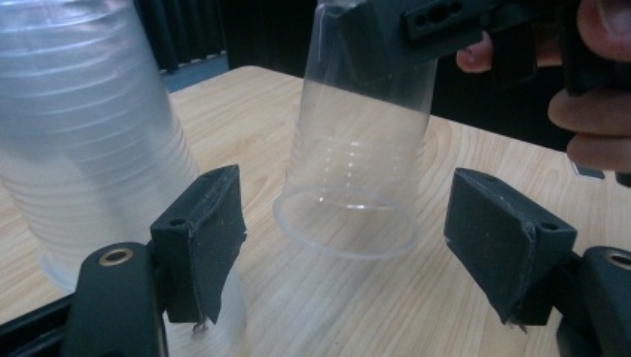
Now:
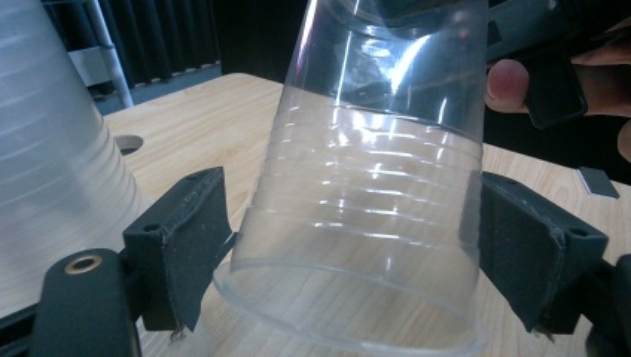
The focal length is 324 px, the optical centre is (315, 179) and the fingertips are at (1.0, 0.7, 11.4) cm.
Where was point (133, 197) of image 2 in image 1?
[194, 170]
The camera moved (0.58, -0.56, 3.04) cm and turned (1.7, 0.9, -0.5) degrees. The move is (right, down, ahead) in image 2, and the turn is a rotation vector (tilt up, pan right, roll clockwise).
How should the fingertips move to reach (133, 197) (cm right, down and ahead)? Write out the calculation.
Same point in image 1: (194, 170)
Lens distortion: small
With the camera's turn undone = (194, 170) rotated by (-1.7, -0.9, 0.5) degrees = (188, 179)
Parallax in x = 188 − 133 = 55 px
Pixels from centre = 188 − 315 = -127 px
Depth = (focal length × move right − pixels from centre × move ahead) / parallax = (324 × 0.58 − (-127) × 3.04) / 55 = (187.92 − (-386.08)) / 55 = 574 / 55 = 10.4 cm
Right of the camera = (x − centre x) × depth / focal length = (133 − 315) × 10.4 / 324 = -5.8 cm
Down from the camera = (y − centre y) × depth / focal length = (197 − 179) × 10.4 / 324 = 0.6 cm
Offset = (right, down, depth) − fingertips = (-5.8, 0.6, 10.4) − (1.0, 0.7, 11.4) = (-6.8, -0.1, -1.0) cm
If I closed now, would that point be between the fingertips? no
